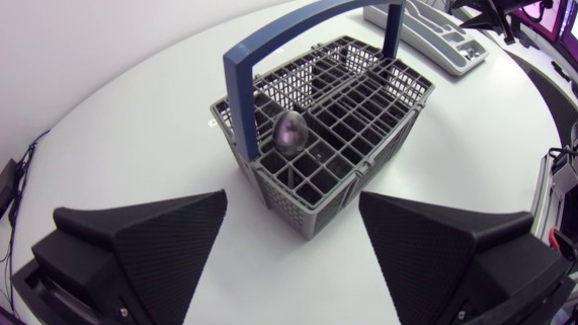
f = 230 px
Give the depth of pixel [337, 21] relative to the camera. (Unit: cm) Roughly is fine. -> Close to 54 cm.
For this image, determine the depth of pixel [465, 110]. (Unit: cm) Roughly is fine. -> About 36 cm.
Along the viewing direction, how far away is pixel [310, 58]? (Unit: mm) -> Roughly 261 mm from the viewpoint.
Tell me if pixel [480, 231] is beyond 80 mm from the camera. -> No
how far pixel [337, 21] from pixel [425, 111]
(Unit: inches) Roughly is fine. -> Roughly 15 in in a straight line.
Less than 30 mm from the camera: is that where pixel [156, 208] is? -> No
